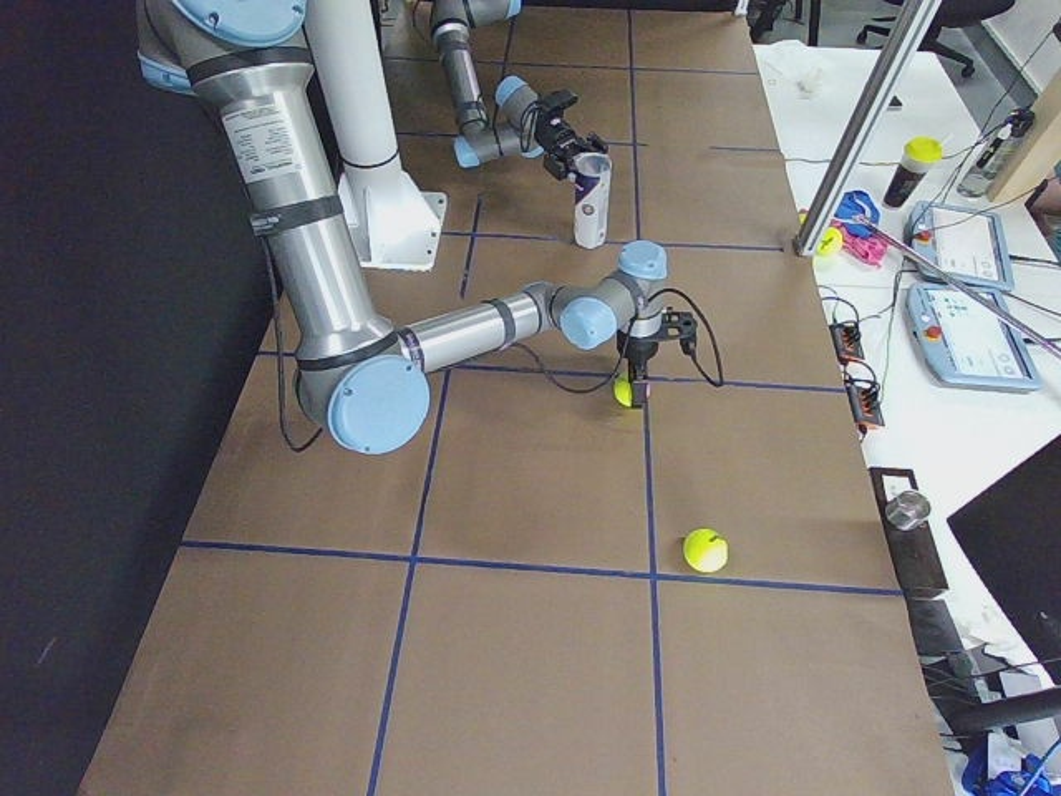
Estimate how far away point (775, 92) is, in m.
2.051
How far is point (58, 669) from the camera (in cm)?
90.8
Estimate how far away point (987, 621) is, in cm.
105.6
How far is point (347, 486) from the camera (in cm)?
110.0
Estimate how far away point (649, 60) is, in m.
1.962
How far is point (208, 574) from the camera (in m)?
1.008
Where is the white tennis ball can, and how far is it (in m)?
(592, 168), 1.332 m
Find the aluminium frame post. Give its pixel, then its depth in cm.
(907, 45), 103.2 cm
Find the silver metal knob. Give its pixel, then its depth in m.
(905, 511), 1.080 m
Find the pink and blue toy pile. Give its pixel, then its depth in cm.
(862, 234), 161.0 cm
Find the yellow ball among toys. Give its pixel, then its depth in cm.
(831, 242), 154.5 cm
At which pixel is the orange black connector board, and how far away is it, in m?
(862, 388), 1.304 m
